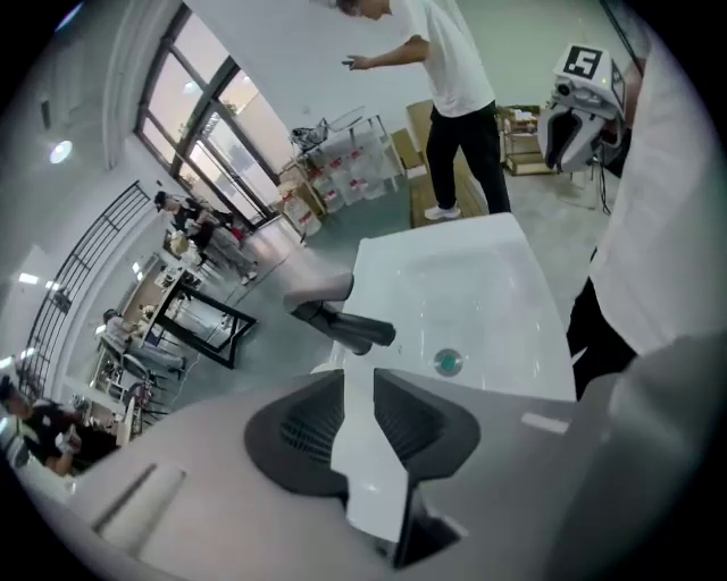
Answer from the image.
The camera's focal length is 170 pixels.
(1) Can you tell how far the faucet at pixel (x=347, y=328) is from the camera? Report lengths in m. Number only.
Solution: 0.22
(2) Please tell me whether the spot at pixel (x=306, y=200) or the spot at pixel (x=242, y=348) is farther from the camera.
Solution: spot at pixel (x=306, y=200)
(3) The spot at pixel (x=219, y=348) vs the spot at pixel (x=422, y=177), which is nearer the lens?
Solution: spot at pixel (x=219, y=348)
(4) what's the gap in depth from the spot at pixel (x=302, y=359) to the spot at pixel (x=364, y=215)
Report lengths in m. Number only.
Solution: 0.69
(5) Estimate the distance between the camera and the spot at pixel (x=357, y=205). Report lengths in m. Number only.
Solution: 1.82
